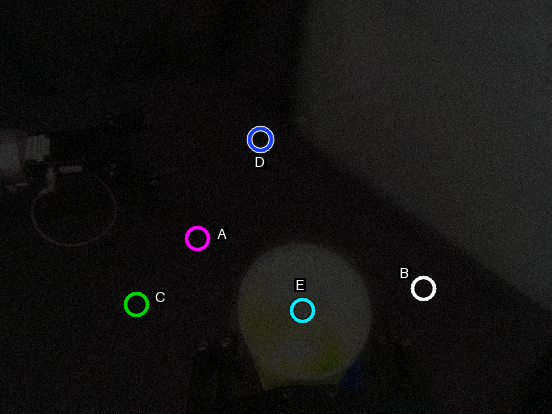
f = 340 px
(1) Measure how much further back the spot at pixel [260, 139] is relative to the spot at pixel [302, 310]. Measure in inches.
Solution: approx. 16.2 inches
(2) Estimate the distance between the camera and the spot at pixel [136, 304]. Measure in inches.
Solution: approx. 13.8 inches
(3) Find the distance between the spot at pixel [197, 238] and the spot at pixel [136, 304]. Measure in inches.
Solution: approx. 4.2 inches
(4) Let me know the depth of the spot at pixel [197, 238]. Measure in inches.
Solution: approx. 16.6 inches
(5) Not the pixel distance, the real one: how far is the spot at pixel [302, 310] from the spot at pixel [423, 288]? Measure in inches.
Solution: approx. 9.7 inches
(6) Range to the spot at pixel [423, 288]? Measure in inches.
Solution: approx. 14.8 inches
